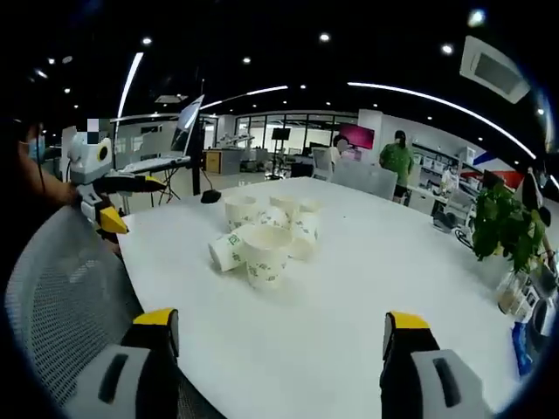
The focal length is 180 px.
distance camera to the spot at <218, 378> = 13 centimetres
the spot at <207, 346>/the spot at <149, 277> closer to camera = the spot at <207, 346>
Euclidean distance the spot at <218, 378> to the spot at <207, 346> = 4 centimetres
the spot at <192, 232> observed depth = 41 centimetres
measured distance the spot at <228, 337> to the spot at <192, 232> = 29 centimetres
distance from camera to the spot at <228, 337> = 19 centimetres
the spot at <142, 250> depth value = 31 centimetres
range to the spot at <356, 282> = 31 centimetres
